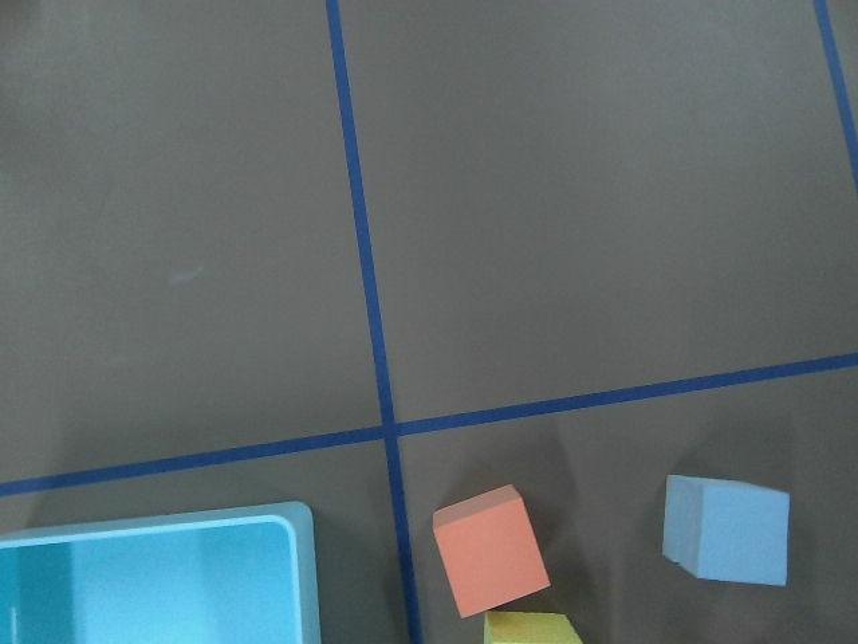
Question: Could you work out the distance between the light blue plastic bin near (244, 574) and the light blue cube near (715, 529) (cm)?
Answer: 33.5 cm

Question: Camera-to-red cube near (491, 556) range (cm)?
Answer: 41.1 cm

